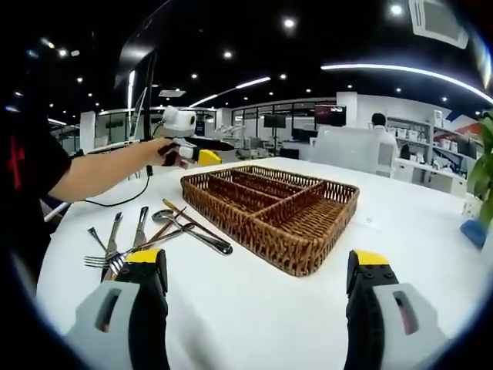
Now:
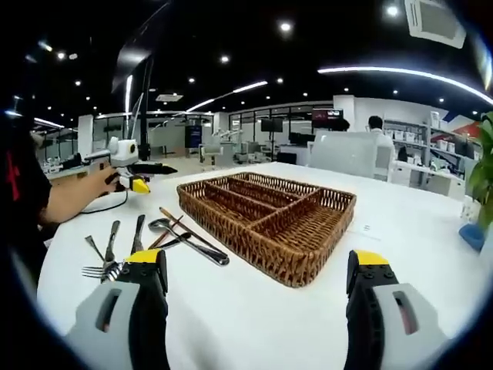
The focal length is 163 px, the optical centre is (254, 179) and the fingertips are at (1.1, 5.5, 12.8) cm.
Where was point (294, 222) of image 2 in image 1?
[298, 213]
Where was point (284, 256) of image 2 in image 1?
[288, 244]
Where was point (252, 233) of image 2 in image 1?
[256, 220]
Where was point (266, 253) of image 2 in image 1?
[270, 241]
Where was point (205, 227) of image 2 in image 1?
[208, 217]
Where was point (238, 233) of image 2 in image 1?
[242, 222]
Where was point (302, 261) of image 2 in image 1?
[306, 249]
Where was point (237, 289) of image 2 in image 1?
[240, 278]
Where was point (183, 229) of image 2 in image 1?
[187, 219]
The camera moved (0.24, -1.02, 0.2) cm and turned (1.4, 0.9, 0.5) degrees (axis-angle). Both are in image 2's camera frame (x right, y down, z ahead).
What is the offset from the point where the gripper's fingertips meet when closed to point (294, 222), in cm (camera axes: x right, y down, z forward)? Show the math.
In image 1: (298, 213)
Lens distortion: small
With the camera's turn undone = (298, 213) rotated by (-1.4, -0.9, -0.5) degrees = (296, 217)
Parallax in y = 217 - 222 = -5 px, too small to triangulate
Depth ≈ 29.7 cm
Right of the camera ≈ 7.6 cm
Down from the camera ≈ 8.2 cm
Offset = (right, down, depth) - fingertips = (7.6, 8.2, 29.7) - (1.1, 5.5, 12.8) = (6.5, 2.7, 16.9) cm
Between the fingers? no
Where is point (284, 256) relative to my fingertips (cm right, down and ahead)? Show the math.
In image 1: (288, 244)
Lens distortion: small
With the camera's turn undone = (288, 244) rotated by (-1.4, -0.9, -0.5) degrees = (286, 248)
Parallax in y = 248 - 256 = -8 px, too small to triangulate
Depth ≈ 15.8 cm
Right of the camera ≈ 3.2 cm
Down from the camera ≈ 8.2 cm
Offset = (right, down, depth) - fingertips = (3.2, 8.2, 15.8) - (1.1, 5.5, 12.8) = (2.1, 2.7, 3.0) cm
Between the fingers? no
